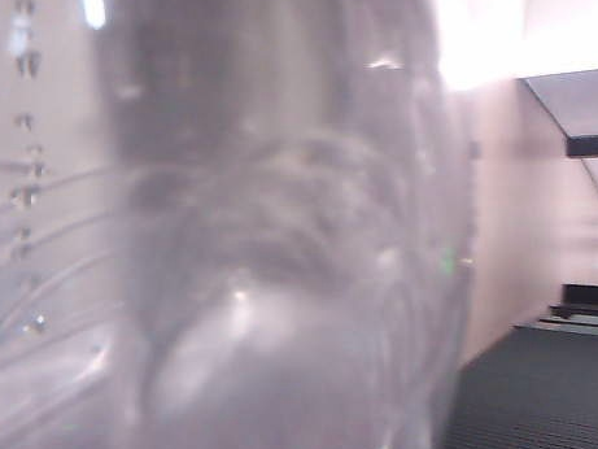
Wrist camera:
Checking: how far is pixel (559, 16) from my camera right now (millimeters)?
Around 3715 mm.
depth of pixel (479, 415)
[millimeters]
About 2347 mm.
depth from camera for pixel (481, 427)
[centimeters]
226.3 cm, roughly.
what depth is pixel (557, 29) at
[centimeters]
That's 369.8 cm.
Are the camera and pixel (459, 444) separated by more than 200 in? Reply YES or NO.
NO
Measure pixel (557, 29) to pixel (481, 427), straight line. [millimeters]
Somewhere around 2582 mm.
